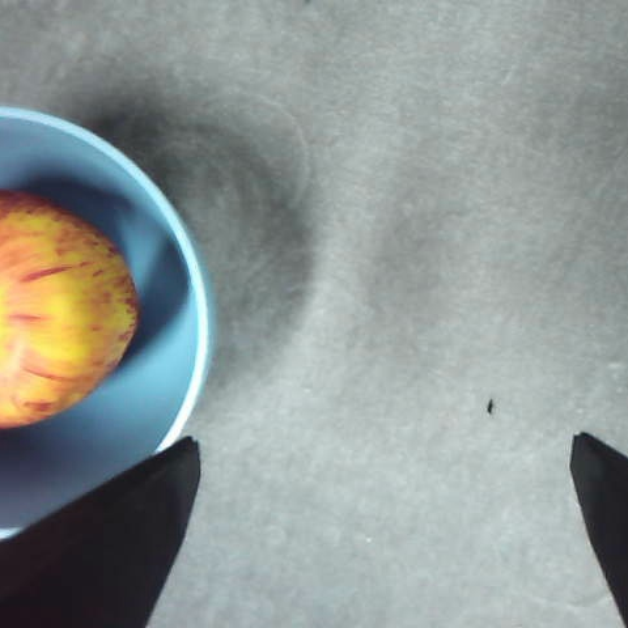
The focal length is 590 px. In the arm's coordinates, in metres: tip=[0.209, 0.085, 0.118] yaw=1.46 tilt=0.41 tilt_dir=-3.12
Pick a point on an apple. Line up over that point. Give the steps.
Apple: at (49, 295)
Where the gripper would land: (401, 400)
Offset right in the picture ≈ -0.093 m
Offset up in the picture ≈ 0.034 m
Picture right, in the arm's axes = (cos(yaw), sin(yaw)) = (cos(1.46), sin(1.46)) = (0.111, 0.994)
Picture up, in the arm's axes = (-sin(yaw), cos(yaw)) = (-0.994, 0.111)
Move = offset right × picture right + offset up × picture up = -0.093 × (0.111, 0.994) + 0.034 × (-0.994, 0.111) = (-0.044, -0.089) m
Target = tip + move = (0.209, 0.085) + (-0.044, -0.089) = (0.165, -0.004) m
Length of the move = √((-0.044)² + (-0.089)²) = 0.099 m
Lined up before moving (within 0.02 m)? 0.099 ≥ 0.02, so no
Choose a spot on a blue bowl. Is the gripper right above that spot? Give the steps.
Blue bowl: at (18, 474)
Where the gripper would land: (401, 400)
Offset right in the picture ≈ -0.120 m
Offset up in the picture ≈ -0.021 m
Picture right, in the arm's axes = (cos(yaw), sin(yaw)) = (cos(1.46), sin(1.46)) = (0.111, 0.994)
Picture up, in the arm's axes = (-sin(yaw), cos(yaw)) = (-0.994, 0.111)
Move = offset right × picture right + offset up × picture up = -0.120 × (0.111, 0.994) + (-0.021) × (-0.994, 0.111) = (0.008, -0.122) m
Target = tip + move = (0.209, 0.085) + (0.008, -0.122) = (0.217, -0.037) m
Length of the move = √(0.008² + (-0.122)²) = 0.122 m
Lined up (within 0.02 m)? 0.122 ≥ 0.02, so no
